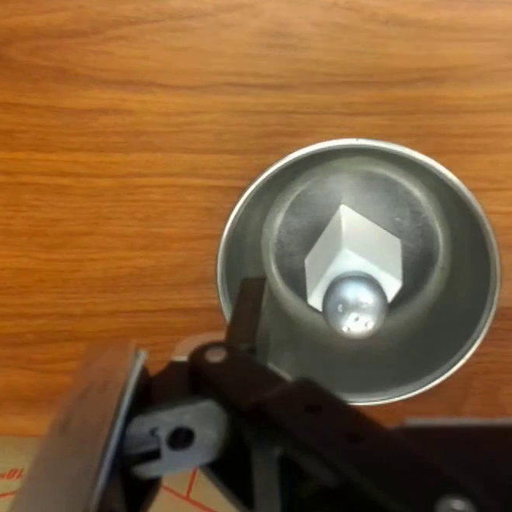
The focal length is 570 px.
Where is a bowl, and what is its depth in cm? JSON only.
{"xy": [464, 296], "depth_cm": 25.6}
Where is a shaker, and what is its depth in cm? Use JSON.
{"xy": [369, 244], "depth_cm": 26.5}
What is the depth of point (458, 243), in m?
0.262
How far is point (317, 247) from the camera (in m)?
0.276
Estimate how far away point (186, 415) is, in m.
0.112
